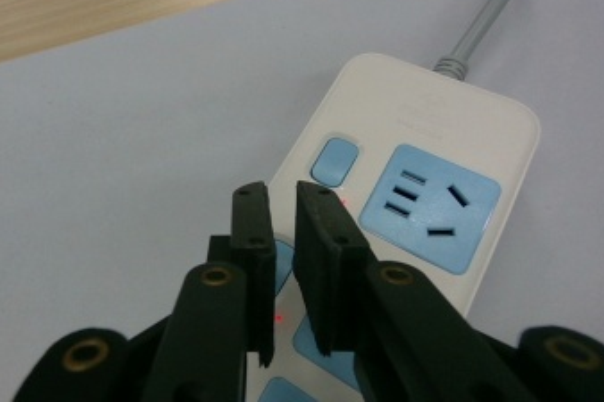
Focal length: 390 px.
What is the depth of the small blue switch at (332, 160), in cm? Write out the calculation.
Physical size ~ 1.1 cm
Opposite edges: (321, 154), (349, 170)
Size in pixels = sqrt((349 - 321)**2 + (170 - 154)**2) = 32 px
Depth = focal length * physical size / size in pixels = 390 * 1.1 / 32 = 13.4 cm
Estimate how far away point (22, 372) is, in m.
0.146
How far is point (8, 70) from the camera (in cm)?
21.3
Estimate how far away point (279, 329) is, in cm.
11.2
